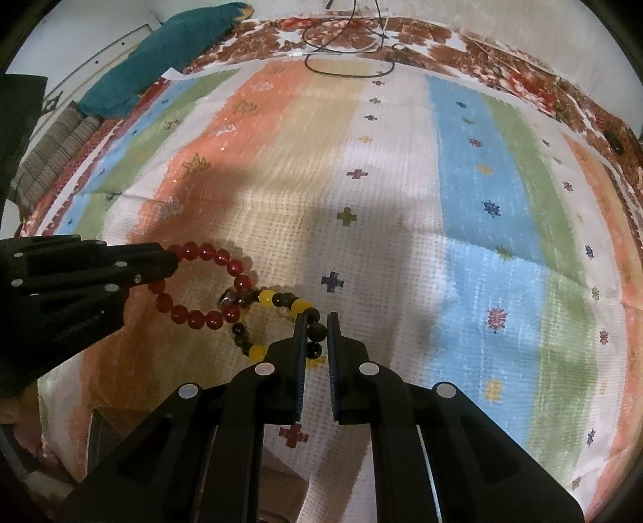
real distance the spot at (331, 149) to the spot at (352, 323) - 183 mm.
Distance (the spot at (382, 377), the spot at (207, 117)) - 406 mm.
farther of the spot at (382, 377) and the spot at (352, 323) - The spot at (352, 323).
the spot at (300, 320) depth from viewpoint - 117 mm.
